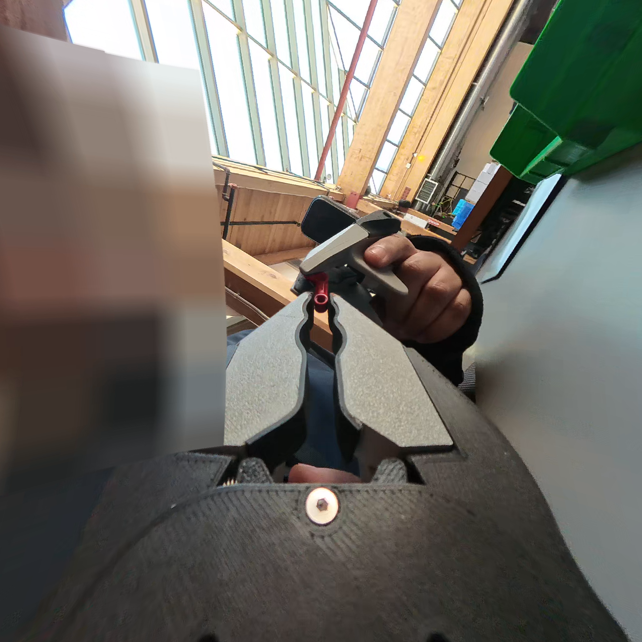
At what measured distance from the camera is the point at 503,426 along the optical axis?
153 mm

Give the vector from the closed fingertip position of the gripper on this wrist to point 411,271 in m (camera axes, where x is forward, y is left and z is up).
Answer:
(0.044, -0.067, 0.022)

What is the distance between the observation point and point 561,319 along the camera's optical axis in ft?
0.54

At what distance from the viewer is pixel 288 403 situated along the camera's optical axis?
0.07 meters

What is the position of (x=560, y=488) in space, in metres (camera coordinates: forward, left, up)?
(0.097, -0.086, -0.060)

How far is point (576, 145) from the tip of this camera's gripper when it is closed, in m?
0.24

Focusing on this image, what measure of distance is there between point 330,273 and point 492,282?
1.044ft

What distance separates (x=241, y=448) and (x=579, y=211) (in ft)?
1.09

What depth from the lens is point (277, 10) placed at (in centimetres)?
470.5

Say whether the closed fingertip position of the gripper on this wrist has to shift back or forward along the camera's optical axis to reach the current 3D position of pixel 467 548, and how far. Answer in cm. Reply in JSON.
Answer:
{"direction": "back", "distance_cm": 10.8}

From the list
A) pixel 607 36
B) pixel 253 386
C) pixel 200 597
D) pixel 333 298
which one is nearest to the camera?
pixel 200 597

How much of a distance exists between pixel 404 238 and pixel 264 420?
0.18m

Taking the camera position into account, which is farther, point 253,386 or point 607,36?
point 607,36

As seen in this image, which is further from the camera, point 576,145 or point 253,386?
point 576,145

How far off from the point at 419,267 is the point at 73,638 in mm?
208

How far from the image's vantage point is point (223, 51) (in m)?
3.89

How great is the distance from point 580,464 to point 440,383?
0.07 meters

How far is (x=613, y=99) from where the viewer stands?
18.9cm

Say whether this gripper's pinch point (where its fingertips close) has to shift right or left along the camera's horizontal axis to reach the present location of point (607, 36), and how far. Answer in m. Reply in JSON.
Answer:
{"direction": "right", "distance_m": 0.191}

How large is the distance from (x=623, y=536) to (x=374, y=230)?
6.90 inches

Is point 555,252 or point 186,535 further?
point 555,252

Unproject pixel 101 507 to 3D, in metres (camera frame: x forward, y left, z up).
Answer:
(0.053, 0.043, -0.037)

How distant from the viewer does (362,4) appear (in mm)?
4668

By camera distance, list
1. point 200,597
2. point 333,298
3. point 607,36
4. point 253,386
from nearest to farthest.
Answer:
1. point 200,597
2. point 253,386
3. point 333,298
4. point 607,36

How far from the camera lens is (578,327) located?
142 millimetres

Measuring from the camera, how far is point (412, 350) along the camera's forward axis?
9.5 cm

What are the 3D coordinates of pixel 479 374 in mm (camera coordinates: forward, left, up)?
(233, -137, -46)
